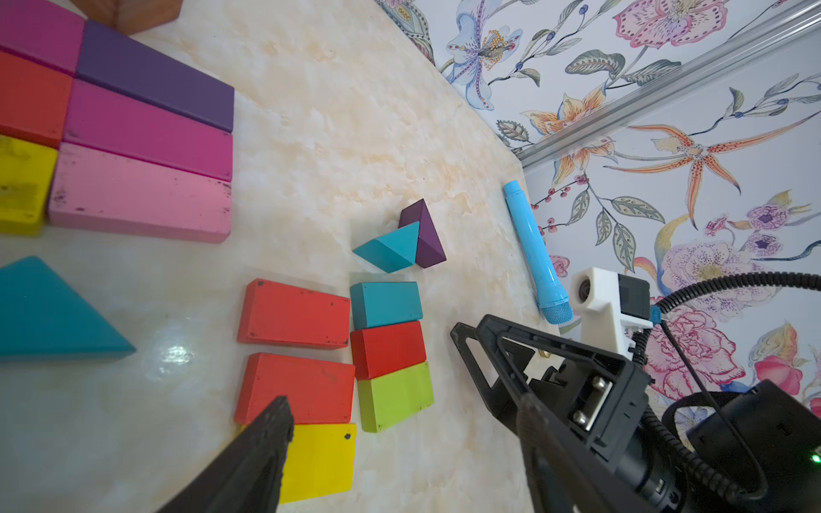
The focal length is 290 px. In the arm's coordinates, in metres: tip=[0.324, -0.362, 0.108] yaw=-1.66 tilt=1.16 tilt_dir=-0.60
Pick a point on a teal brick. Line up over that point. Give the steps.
Teal brick: at (383, 303)
Going straight down, the gripper lands at: (273, 408)
Offset right in the image: about 0.060 m
Offset up in the image: about 0.063 m
Image right, in the arm's axes = (cos(yaw), sin(yaw)) = (cos(-1.66), sin(-1.66)) = (-0.089, -0.996)
Image up, in the arm's axes = (-sin(yaw), cos(yaw)) = (0.996, -0.089)
Move = offset right * image right + offset up * image up = 0.060 * (-0.089, -0.996) + 0.063 * (0.996, -0.089) = (0.057, -0.065) m
Target = tip + move = (0.324, -0.362) + (0.057, -0.065) = (0.381, -0.427) m
Distance to move = sqrt(0.057^2 + (-0.065)^2) = 0.086 m
Lined up already (within 0.02 m)? 0.086 >= 0.02, so no
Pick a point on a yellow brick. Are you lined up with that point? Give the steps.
Yellow brick: at (317, 473)
Going straight down, the gripper lands at: (273, 408)
Offset right in the image: about 0.022 m
Offset up in the image: about -0.028 m
Image right, in the arm's axes = (cos(yaw), sin(yaw)) = (cos(-1.66), sin(-1.66)) = (-0.089, -0.996)
Image up, in the arm's axes = (-sin(yaw), cos(yaw)) = (0.996, -0.089)
Move = offset right * image right + offset up * image up = 0.022 * (-0.089, -0.996) + (-0.028) * (0.996, -0.089) = (-0.030, -0.019) m
Target = tip + move = (0.324, -0.362) + (-0.030, -0.019) = (0.294, -0.381) m
Distance to move = sqrt((-0.030)^2 + (-0.019)^2) = 0.036 m
Lined up (within 0.02 m)? 0.036 >= 0.02, so no
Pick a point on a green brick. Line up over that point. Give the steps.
Green brick: at (397, 394)
Going straight down, the gripper lands at: (273, 408)
Offset right in the image: about 0.077 m
Offset up in the image: about 0.007 m
Image right, in the arm's axes = (cos(yaw), sin(yaw)) = (cos(-1.66), sin(-1.66)) = (-0.089, -0.996)
Image up, in the arm's axes = (-sin(yaw), cos(yaw)) = (0.996, -0.089)
Move = offset right * image right + offset up * image up = 0.077 * (-0.089, -0.996) + 0.007 * (0.996, -0.089) = (0.000, -0.077) m
Target = tip + move = (0.324, -0.362) + (0.000, -0.077) = (0.324, -0.439) m
Distance to move = sqrt(0.000^2 + (-0.077)^2) = 0.077 m
Lined up already (within 0.02 m)? 0.077 >= 0.02, so no
